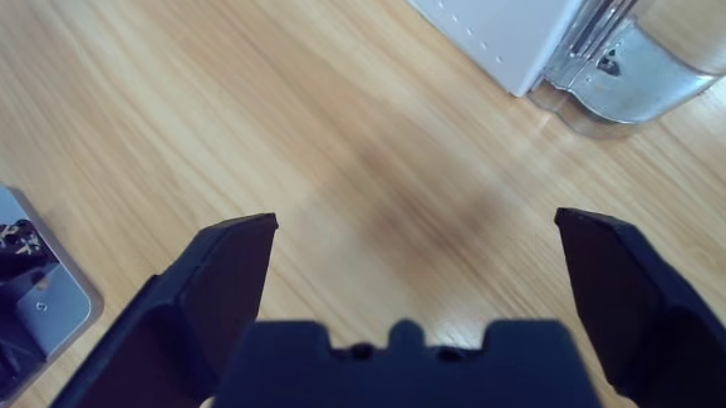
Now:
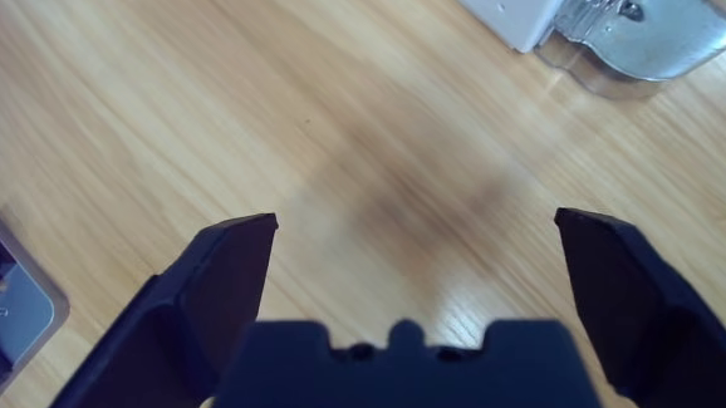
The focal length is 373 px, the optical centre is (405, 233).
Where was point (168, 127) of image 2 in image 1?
[206, 148]
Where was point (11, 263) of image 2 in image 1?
[55, 262]
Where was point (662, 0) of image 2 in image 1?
[634, 58]
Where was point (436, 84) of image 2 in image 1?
[442, 120]
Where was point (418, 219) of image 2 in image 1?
[423, 236]
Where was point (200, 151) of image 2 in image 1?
[233, 170]
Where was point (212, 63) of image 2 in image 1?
[248, 95]
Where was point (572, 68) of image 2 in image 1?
[559, 111]
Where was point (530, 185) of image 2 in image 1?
[522, 209]
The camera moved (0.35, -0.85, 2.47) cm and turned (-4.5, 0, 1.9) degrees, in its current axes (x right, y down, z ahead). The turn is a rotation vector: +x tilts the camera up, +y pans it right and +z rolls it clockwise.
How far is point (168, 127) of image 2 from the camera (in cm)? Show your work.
In image 1: (206, 148)
Lens distortion: small
With the camera's turn undone = (206, 148) rotated by (4.5, 0, -1.9) degrees = (199, 123)
Shift in x = 199 − 168 = 31 px
Pixels from centre = 199 − 405 = -206 px
Depth = (focal length × move right − pixels from centre × move ahead) ÷ shift = (373 × 0.35 − (-206) × 2.47) ÷ 31 = (130.55 − (-508.82)) ÷ 31 = 639.37 ÷ 31 = 20.6 cm
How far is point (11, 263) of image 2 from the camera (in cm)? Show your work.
In image 1: (55, 262)
Lens distortion: too large to triangulate
Depth ≈ 19.2 cm
